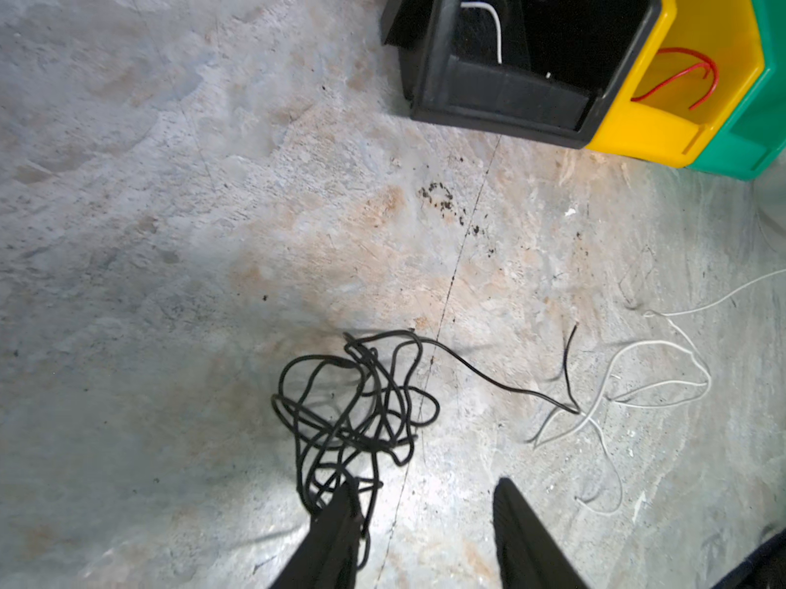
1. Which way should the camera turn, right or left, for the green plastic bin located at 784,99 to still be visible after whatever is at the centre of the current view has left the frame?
right
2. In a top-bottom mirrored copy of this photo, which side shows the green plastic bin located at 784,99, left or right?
right
